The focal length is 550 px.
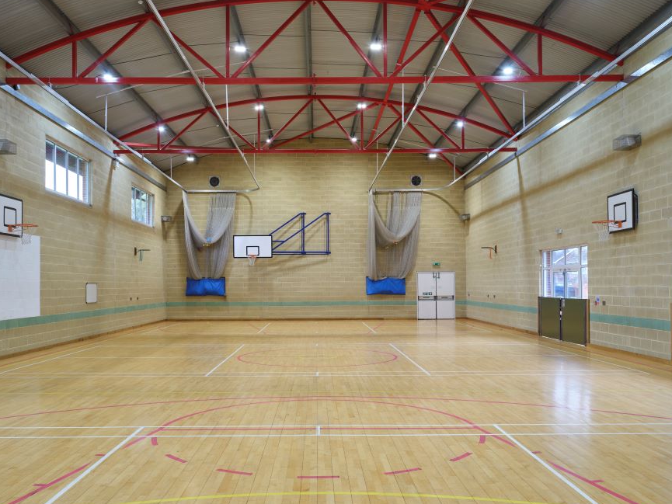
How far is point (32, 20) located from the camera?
10247 mm

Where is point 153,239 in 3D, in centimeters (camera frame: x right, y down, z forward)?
(-697, -44, 2062)

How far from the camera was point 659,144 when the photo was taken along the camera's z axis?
10.3 meters

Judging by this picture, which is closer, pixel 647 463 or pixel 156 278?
pixel 647 463

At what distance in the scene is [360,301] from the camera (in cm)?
2203

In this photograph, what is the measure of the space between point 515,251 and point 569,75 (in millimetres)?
6180

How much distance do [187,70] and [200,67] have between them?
310 millimetres

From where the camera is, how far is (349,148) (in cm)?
2180

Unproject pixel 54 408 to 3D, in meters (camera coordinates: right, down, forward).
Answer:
(-3.49, 1.95, 6.57)

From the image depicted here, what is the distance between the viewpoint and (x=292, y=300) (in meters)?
21.9

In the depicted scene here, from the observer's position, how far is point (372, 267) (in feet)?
71.3

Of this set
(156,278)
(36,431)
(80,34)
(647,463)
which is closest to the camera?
(647,463)

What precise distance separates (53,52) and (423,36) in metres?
8.03

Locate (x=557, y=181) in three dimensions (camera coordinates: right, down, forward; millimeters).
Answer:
(5712, -1797, 14516)

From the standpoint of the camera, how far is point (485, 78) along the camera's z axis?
12.2 meters

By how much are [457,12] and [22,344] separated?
11062 millimetres

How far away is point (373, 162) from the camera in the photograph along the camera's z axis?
72.8 ft

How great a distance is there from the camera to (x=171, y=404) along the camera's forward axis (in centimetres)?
684

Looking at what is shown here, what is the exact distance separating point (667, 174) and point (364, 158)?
43.5 feet

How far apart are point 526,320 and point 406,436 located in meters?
12.2

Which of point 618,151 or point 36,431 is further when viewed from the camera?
point 618,151

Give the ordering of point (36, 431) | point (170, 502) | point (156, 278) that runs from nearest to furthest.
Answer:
point (170, 502), point (36, 431), point (156, 278)
